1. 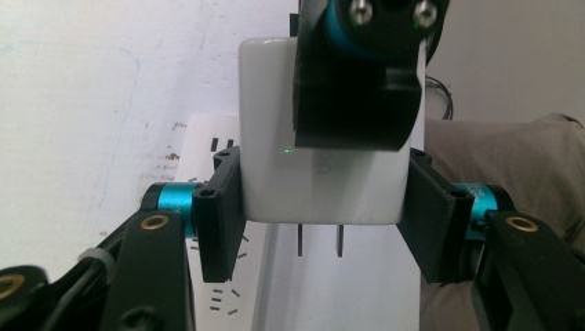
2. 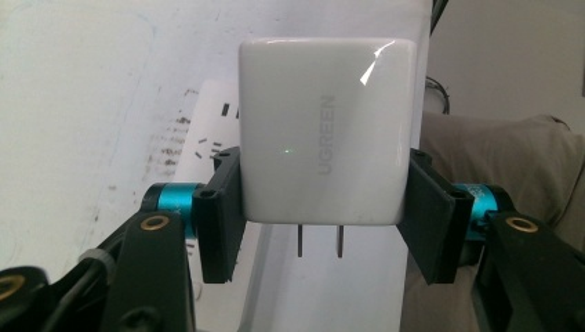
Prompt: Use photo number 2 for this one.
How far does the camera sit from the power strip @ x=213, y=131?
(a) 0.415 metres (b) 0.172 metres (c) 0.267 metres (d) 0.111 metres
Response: (c)

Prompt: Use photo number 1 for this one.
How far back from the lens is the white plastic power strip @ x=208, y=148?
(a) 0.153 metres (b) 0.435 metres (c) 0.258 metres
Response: (c)

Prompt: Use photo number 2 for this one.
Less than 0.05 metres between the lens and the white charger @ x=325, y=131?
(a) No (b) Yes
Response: (a)

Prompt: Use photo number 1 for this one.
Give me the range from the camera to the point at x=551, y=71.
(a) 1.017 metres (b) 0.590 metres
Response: (a)

